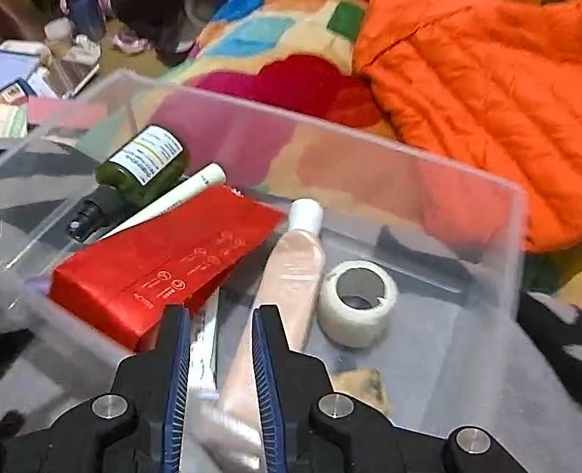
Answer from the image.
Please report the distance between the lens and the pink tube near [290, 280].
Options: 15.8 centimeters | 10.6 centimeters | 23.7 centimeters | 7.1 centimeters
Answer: 23.7 centimeters
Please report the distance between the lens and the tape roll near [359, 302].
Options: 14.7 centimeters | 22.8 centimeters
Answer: 22.8 centimeters
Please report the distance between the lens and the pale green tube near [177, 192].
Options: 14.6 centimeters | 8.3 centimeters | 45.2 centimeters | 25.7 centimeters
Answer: 25.7 centimeters
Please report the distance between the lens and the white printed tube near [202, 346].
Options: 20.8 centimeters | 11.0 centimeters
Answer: 20.8 centimeters
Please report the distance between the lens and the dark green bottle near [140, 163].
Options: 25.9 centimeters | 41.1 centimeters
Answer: 25.9 centimeters
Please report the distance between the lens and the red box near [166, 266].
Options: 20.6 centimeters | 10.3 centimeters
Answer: 20.6 centimeters
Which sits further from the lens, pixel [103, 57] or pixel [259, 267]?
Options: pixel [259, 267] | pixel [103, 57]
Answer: pixel [103, 57]
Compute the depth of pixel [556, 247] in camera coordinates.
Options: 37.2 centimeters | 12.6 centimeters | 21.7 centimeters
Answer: 37.2 centimeters
